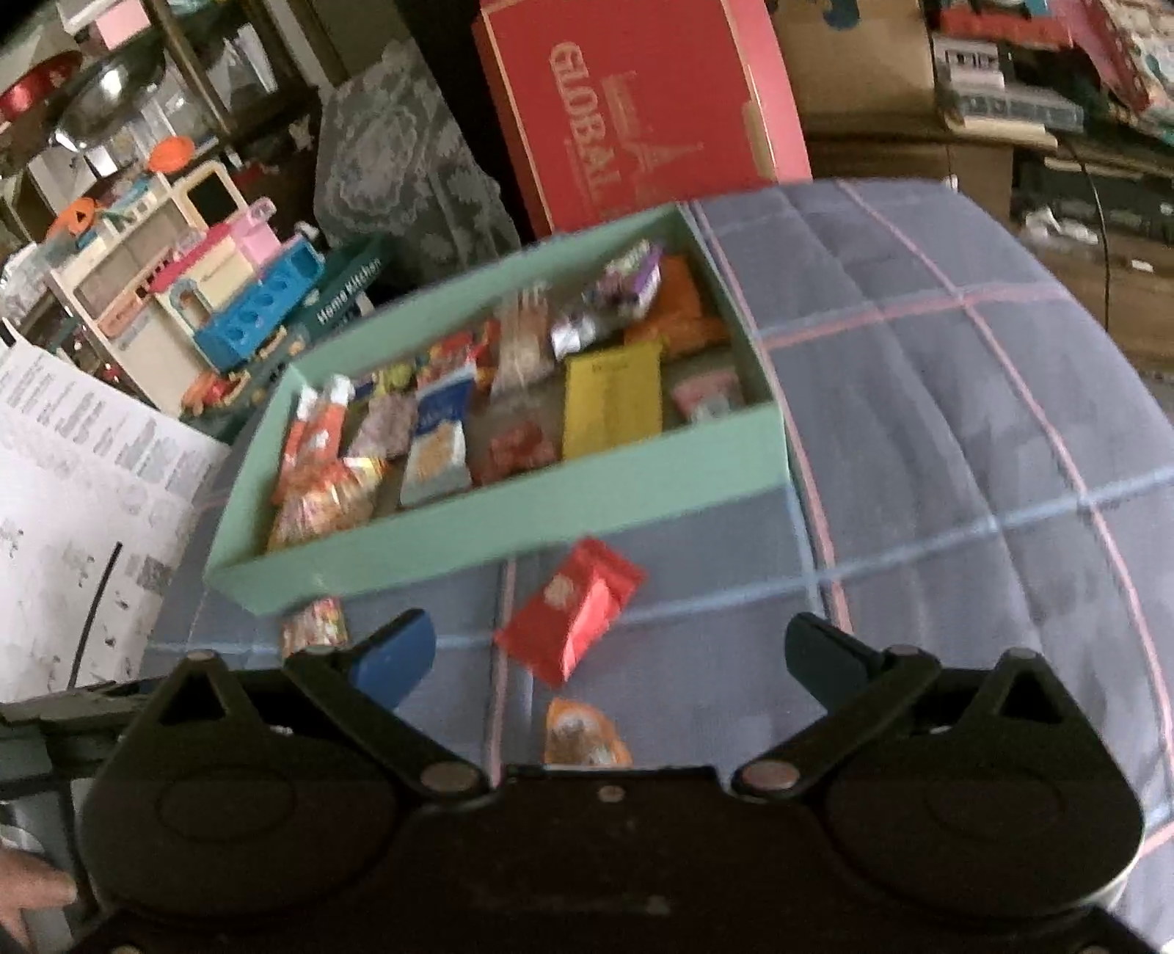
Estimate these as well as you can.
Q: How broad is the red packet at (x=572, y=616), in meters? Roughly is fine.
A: I'd say 0.04 m.
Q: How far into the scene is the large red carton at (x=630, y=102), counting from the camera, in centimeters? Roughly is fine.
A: Close to 50 cm.
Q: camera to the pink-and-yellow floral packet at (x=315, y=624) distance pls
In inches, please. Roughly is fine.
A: 12 in, roughly.
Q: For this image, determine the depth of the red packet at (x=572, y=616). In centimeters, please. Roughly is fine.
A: 24 cm, roughly.
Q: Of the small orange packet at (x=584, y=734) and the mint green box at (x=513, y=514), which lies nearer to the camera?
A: The small orange packet is closer to the camera.
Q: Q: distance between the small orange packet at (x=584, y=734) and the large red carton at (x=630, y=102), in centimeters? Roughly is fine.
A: My estimate is 60 cm.
